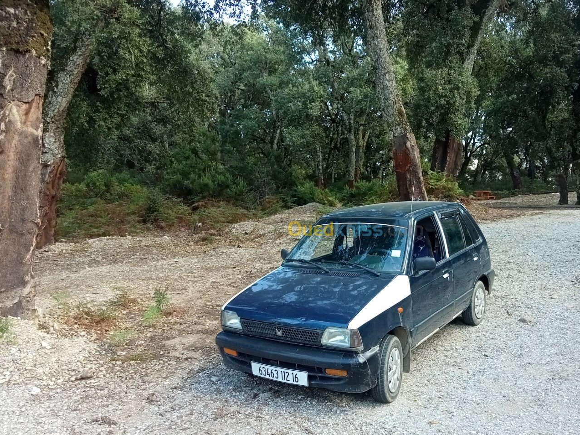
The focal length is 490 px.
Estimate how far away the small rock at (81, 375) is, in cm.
487.9
